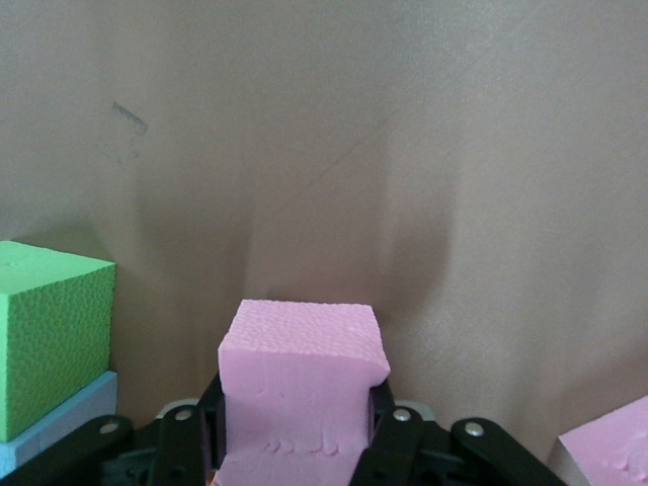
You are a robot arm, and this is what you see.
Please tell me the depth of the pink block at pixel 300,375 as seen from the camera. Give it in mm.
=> 127
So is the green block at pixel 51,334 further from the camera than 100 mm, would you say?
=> yes
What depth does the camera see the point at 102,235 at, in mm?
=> 194
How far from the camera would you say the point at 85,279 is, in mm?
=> 177
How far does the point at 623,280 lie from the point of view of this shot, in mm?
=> 168
